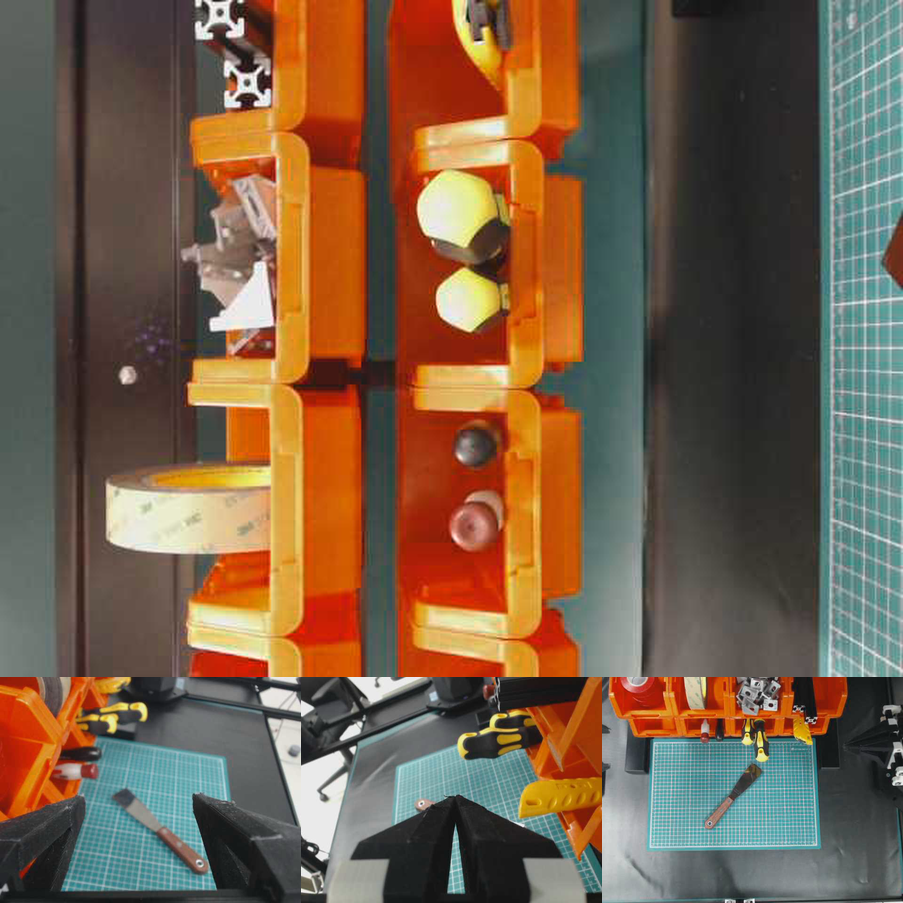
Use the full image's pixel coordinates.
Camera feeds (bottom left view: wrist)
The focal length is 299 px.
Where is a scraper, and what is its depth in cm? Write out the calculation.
Position in the image: (158, 828)
Edges: (118, 791), (206, 872)
Span in pixels = √((206 − 118)² + (872 − 791)²) = 120 px
Actual span ≈ 21.2 cm
Distance from the camera = focal length × actual span / span in pixels = 299 × 21.2 / 120 = 52.8 cm
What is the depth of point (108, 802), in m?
0.544
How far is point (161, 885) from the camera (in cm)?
44.9
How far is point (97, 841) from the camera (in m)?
0.486
